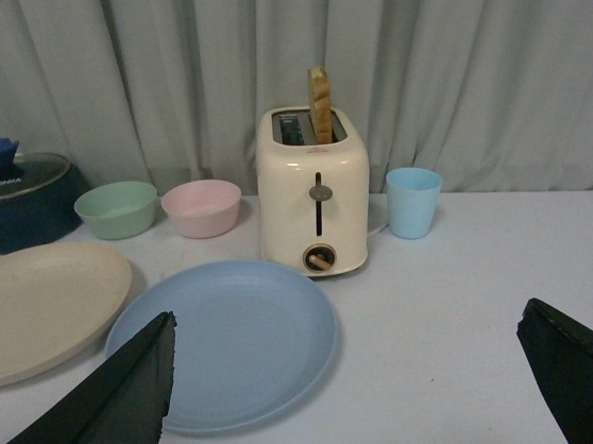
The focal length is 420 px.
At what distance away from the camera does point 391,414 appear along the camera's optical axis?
36.4cm

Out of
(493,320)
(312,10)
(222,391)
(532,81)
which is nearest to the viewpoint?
(222,391)

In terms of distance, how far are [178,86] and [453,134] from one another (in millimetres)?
416

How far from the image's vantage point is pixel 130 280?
0.485 m

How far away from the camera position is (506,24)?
0.563 metres

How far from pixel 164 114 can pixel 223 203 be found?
0.532 ft

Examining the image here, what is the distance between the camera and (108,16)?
1.872 ft

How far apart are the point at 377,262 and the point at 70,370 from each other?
0.366 metres

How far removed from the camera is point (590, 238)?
58.8 centimetres

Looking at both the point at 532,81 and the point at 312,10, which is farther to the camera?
the point at 532,81

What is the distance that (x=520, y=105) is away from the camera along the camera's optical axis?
24.30 inches

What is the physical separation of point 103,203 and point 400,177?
0.452 meters

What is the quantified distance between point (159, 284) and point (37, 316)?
0.458 ft

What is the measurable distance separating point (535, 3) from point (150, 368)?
66.2cm

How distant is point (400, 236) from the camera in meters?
0.597

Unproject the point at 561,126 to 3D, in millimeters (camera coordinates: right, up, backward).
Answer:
(401, 144, -635)

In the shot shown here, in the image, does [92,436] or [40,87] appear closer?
[92,436]

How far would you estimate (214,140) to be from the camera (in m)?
0.648

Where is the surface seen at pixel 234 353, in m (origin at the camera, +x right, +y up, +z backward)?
(-0.062, -0.130, -0.419)

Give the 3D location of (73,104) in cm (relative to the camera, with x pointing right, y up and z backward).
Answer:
(-32.7, 17.2, -61.5)

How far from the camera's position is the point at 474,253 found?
1.853 feet

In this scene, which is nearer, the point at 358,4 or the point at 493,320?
the point at 493,320

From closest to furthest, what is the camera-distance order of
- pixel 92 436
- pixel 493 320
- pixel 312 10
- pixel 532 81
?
1. pixel 92 436
2. pixel 493 320
3. pixel 312 10
4. pixel 532 81
